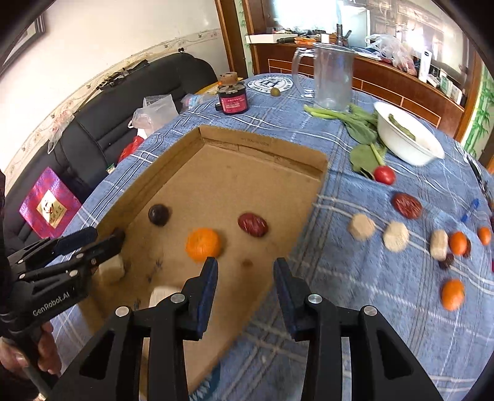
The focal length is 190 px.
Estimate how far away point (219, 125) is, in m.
0.321
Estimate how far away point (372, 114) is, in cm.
28.8
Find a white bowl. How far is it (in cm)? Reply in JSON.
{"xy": [400, 144], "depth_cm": 19.9}
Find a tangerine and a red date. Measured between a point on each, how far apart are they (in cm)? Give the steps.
Tangerine: at (203, 242), depth ~ 16.6 cm
Red date: at (251, 223), depth ~ 18.4 cm
Offset in the image plane ~ 4.7 cm
Depth offset = 18.4 - 16.6 = 1.8 cm
Total distance = sqrt(offset in the image plane**2 + depth offset**2) = sqrt(4.7**2 + 1.8**2) = 5.0 cm
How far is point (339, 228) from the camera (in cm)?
18.4
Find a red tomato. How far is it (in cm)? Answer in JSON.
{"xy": [383, 174], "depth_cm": 19.1}
